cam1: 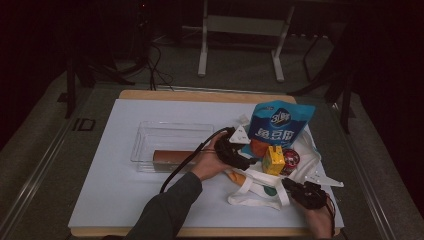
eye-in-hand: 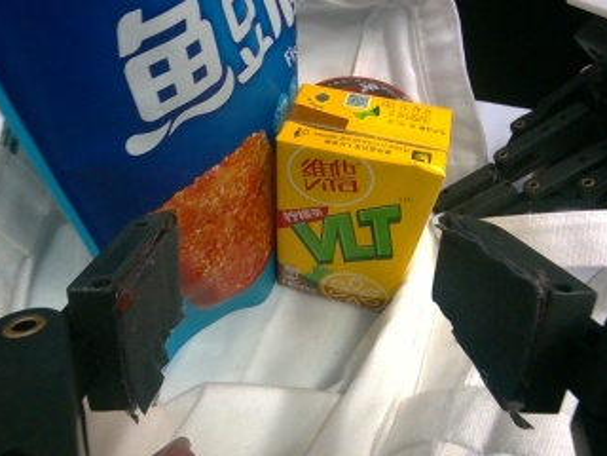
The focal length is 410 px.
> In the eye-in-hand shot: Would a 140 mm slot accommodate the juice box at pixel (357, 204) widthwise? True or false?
true
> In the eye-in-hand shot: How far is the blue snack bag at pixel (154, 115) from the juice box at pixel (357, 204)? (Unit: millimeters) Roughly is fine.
88 mm
